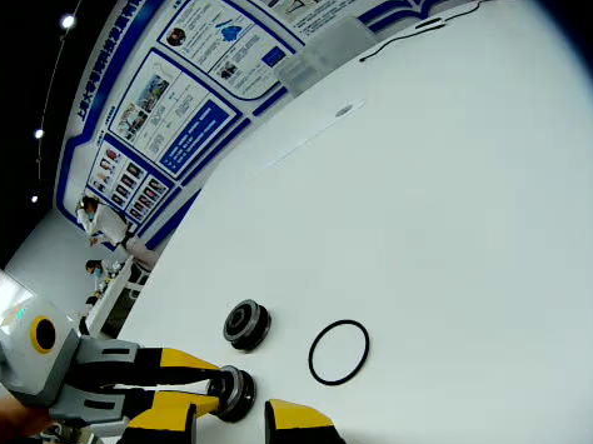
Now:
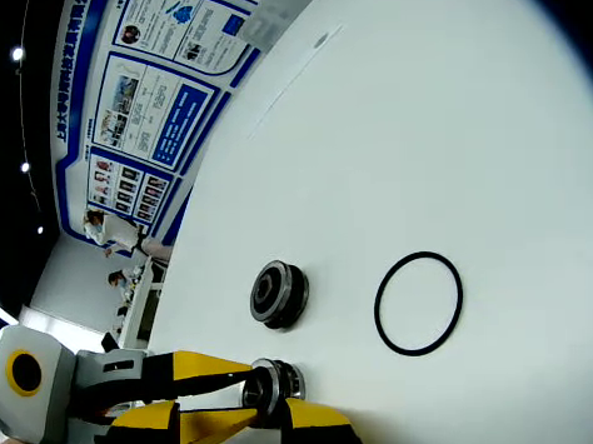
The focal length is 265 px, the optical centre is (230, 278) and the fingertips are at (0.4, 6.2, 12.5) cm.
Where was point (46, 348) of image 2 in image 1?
[62, 321]
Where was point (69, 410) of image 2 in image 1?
[66, 378]
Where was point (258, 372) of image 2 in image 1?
[224, 374]
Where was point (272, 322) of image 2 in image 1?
[237, 343]
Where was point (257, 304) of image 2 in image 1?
[229, 328]
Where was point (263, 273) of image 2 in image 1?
[239, 306]
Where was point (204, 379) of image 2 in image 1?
[182, 371]
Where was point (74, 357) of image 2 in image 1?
[78, 337]
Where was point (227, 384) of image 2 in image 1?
[198, 379]
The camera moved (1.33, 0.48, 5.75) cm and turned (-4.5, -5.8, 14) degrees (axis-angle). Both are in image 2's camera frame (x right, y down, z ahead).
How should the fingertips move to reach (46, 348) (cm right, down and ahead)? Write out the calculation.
Same point in image 1: (62, 321)
Lens distortion: too large to triangulate
Depth by eye ≈ 13.8 cm
Right of the camera ≈ -11.9 cm
Down from the camera ≈ 4.5 cm
Offset = (right, down, depth) - fingertips = (-11.9, 4.5, 13.8) - (0.4, 6.2, 12.5) = (-12.3, -1.7, 1.3) cm
Between the fingers? no
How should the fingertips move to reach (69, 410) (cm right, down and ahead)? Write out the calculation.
Same point in image 1: (66, 378)
Lens distortion: too large to triangulate
Depth by eye ≈ 14.0 cm
Right of the camera ≈ -11.0 cm
Down from the camera ≈ 9.0 cm
Offset = (right, down, depth) - fingertips = (-11.0, 9.0, 14.0) - (0.4, 6.2, 12.5) = (-11.4, 2.8, 1.5) cm
Between the fingers? no
